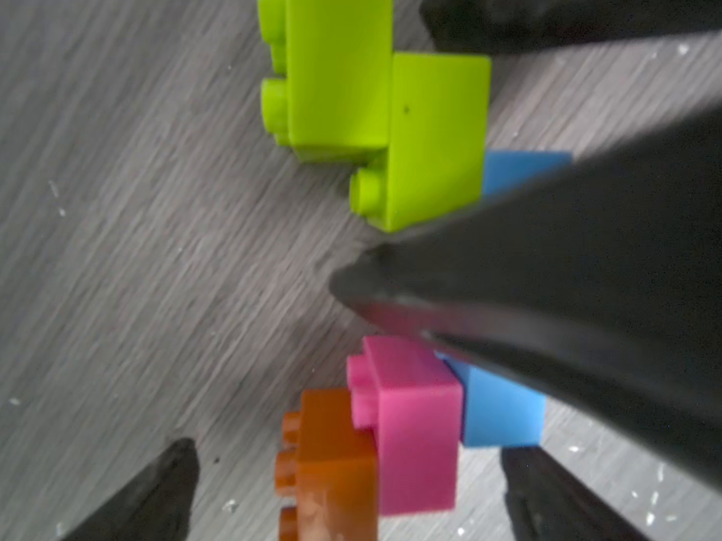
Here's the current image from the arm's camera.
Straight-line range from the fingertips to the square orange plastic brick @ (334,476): 2.6 centimetres.
